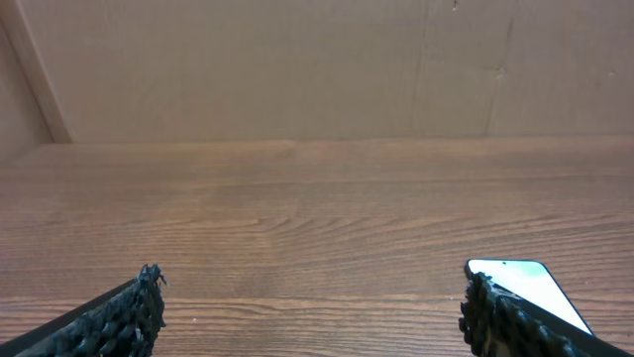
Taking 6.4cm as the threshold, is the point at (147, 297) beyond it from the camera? Yes
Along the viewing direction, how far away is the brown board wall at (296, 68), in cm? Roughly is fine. 57cm
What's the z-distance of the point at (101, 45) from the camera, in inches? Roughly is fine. 22in
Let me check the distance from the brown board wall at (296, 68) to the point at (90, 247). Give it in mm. 405mm
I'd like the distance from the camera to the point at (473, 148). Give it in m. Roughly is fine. 0.57m
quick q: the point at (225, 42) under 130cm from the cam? Yes
